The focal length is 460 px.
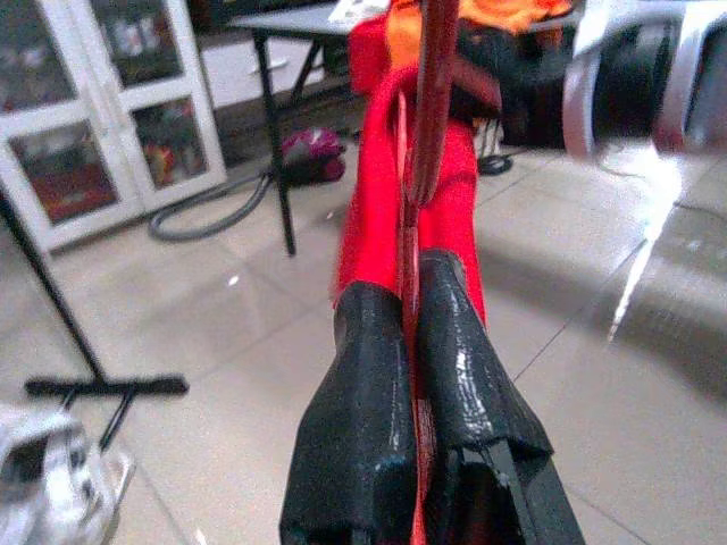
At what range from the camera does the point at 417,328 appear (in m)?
0.08

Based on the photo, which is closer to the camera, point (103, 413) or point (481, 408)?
point (481, 408)

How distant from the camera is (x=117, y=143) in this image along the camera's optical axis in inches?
58.42

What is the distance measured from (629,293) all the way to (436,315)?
4.545 feet

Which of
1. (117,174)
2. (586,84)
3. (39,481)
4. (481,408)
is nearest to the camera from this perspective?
(481,408)

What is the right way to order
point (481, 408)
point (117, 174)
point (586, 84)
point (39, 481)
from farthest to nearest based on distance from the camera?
point (117, 174) > point (39, 481) > point (586, 84) > point (481, 408)

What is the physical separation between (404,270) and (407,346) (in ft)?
0.05

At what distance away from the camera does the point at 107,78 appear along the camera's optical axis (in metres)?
1.40

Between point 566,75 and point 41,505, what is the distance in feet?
3.34

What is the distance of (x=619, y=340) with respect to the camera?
44.61 inches

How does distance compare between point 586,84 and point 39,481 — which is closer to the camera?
point 586,84

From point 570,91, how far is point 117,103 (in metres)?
1.57

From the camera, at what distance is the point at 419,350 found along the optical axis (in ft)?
0.24

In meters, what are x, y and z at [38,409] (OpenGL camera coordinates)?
(-0.722, -0.299, -1.020)

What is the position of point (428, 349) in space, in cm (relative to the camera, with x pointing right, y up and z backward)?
(1.0, -1.2, -7.2)

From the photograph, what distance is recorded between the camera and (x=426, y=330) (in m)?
0.07

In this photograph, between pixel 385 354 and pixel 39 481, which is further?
pixel 39 481

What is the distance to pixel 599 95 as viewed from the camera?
20.3 centimetres

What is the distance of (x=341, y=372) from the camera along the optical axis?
0.225 ft

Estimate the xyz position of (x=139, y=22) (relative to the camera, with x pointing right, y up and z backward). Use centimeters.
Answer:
(-71.3, 79.2, -145.0)

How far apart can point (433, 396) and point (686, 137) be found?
197 mm

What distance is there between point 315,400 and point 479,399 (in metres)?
0.02

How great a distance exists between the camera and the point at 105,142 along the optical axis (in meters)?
1.46
